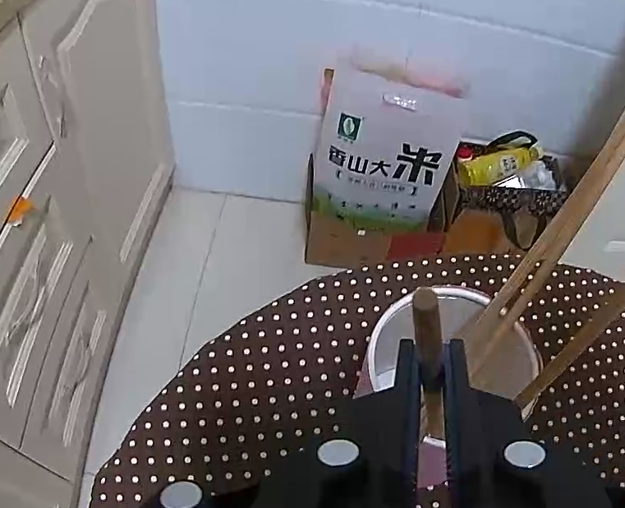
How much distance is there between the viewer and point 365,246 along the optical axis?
1.13 meters

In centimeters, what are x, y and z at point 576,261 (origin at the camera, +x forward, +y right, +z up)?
(102.0, 58.4, -2.1)

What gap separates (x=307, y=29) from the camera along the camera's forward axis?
3.010ft

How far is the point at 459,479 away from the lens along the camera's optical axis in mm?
72

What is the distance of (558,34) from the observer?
2.704 ft

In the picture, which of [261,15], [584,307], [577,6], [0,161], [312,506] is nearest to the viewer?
[312,506]

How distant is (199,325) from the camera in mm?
1119

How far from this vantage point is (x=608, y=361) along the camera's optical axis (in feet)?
1.07

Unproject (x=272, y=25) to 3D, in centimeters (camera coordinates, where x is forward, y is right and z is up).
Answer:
(92.1, -9.5, 44.1)

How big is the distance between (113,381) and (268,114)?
0.67 m

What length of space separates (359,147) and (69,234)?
21.50 inches

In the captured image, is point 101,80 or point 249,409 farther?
point 101,80

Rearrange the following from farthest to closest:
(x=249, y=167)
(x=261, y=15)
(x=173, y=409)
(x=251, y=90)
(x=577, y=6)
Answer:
(x=249, y=167), (x=251, y=90), (x=261, y=15), (x=577, y=6), (x=173, y=409)

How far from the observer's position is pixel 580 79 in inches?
35.05

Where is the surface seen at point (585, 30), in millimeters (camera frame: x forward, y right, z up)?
(800, 508, 437)

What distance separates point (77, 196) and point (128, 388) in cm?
43.3

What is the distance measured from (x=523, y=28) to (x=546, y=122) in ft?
0.81

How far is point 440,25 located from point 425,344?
0.90 metres

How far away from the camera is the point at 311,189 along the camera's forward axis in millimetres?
1088

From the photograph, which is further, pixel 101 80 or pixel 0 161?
pixel 101 80

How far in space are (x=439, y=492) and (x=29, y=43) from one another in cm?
67.0

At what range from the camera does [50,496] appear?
71.5 centimetres
